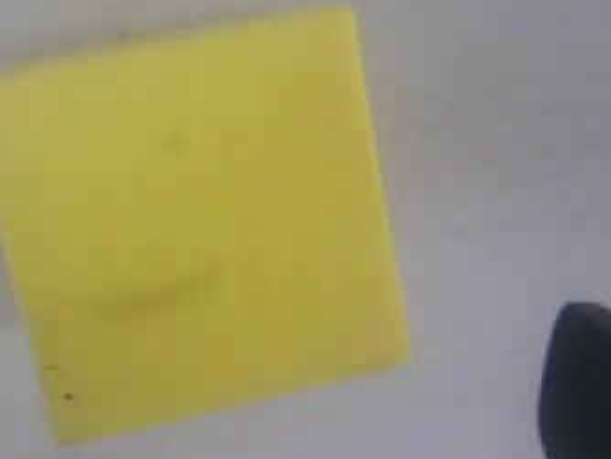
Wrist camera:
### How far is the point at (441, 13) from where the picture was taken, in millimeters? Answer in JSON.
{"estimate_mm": 200}

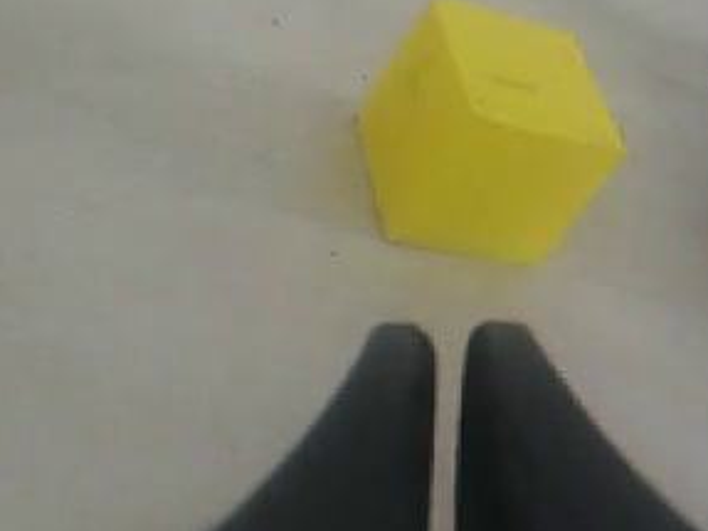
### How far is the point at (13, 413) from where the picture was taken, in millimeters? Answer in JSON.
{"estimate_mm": 301}

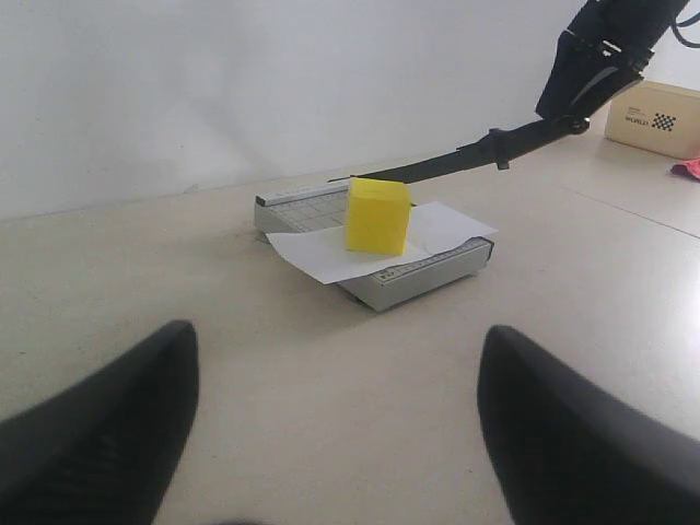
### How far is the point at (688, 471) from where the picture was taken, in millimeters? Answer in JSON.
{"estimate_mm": 64}

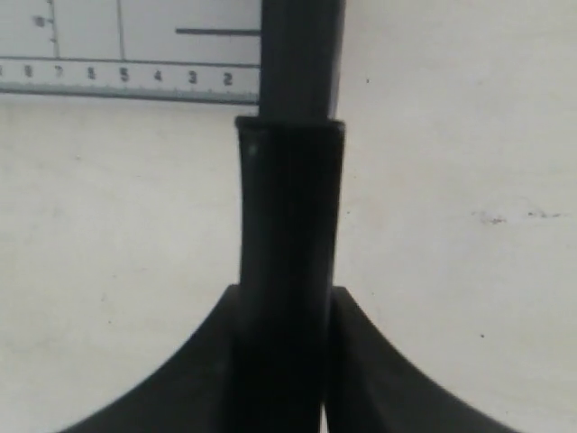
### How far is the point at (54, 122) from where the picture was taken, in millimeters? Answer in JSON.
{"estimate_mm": 179}

